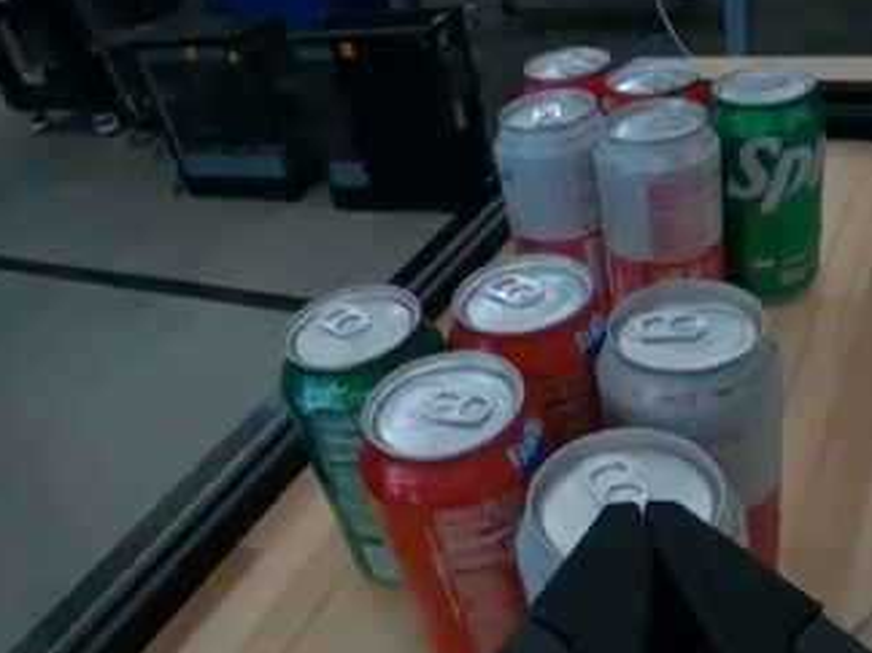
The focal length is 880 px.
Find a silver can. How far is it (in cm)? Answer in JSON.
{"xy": [692, 376], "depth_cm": 28.3}
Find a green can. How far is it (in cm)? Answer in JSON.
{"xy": [770, 125], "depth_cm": 45.0}
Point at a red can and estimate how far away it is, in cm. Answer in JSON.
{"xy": [452, 451], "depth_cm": 27.0}
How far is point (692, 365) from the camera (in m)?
0.284
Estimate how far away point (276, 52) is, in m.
2.832
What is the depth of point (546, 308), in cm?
32.3
